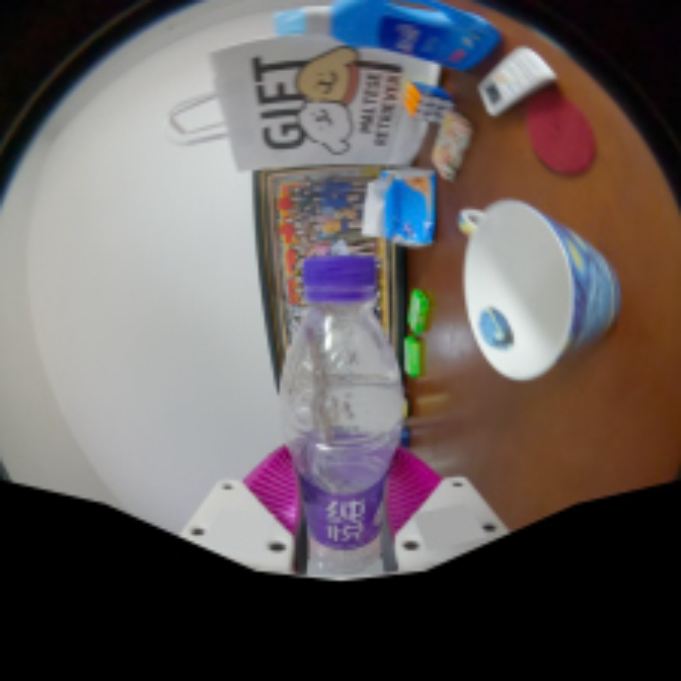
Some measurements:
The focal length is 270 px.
distance from the brown table at (451,381) to the spot at (150,208) (inches) = 35.2
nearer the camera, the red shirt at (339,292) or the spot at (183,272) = Not in this picture
